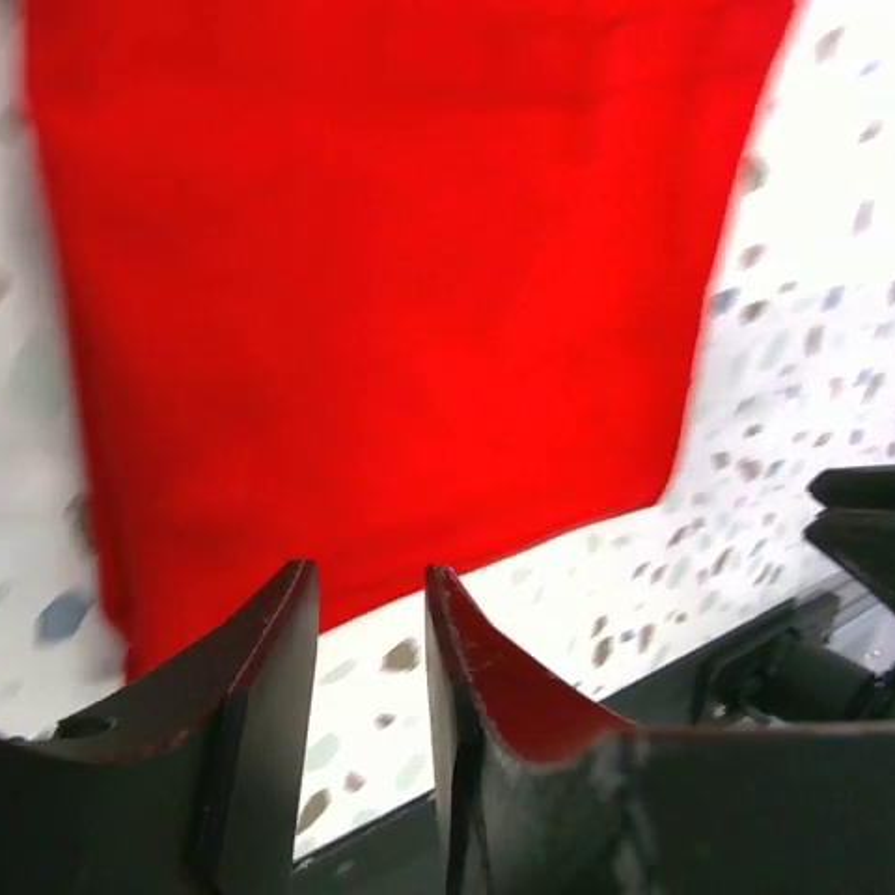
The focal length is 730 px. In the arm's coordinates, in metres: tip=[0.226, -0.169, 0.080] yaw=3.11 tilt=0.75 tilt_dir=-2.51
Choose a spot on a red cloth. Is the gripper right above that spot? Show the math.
Red cloth: pixel (386, 247)
Spot straight below the gripper: (231, 466)
Offset right in the picture ≈ 0.050 m
Offset up in the picture ≈ 0.054 m
Picture right, in the arm's axes = (cos(yaw), sin(yaw)) = (cos(3.11), sin(3.11)) = (-1.000, 0.032)
Picture up, in the arm's axes = (-sin(yaw), cos(yaw)) = (-0.032, -1.000)
Move = offset right × picture right + offset up × picture up = 0.050 × (-1.000, 0.032) + 0.054 × (-0.032, -1.000) = (-0.052, -0.052) m
Target = tip + move = (0.226, -0.169) + (-0.052, -0.052) = (0.174, -0.221) m
Distance to move = √((-0.052)² + (-0.052)²) = 0.074 m
Lined up (within 0.02 m)? 0.074 ≥ 0.02, so no
